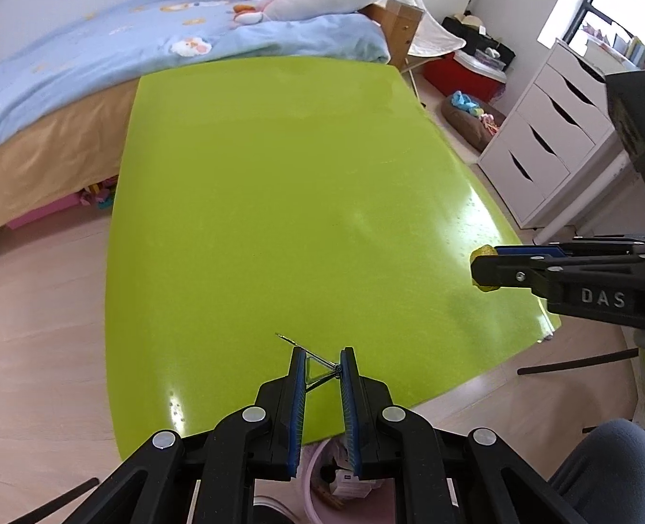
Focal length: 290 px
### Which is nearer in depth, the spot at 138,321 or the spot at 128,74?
The spot at 138,321 is closest.

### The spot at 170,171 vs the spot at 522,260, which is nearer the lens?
I'd say the spot at 522,260.

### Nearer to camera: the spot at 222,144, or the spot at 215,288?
The spot at 215,288 is closer.

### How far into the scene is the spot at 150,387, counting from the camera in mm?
About 170 millimetres from the camera.

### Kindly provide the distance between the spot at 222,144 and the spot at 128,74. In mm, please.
Roughly 338 millimetres in a straight line.

